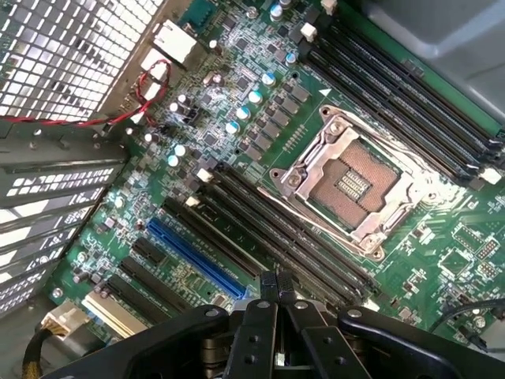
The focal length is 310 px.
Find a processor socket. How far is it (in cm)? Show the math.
Pixel: (355, 185)
Endpoints: (306, 149), (405, 216)
Span in pixels = sqrt((405 - 306)^2 + (216 - 149)^2) = 120 px
Actual span: about 8.3 cm
Depth = focal length * actual span / span in pixels = 310 * 8.3 / 120 = 21.4 cm
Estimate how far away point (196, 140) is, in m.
0.230
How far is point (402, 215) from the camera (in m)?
0.213
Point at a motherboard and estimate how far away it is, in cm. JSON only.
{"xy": [311, 153], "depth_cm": 21.6}
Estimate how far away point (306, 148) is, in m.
0.220
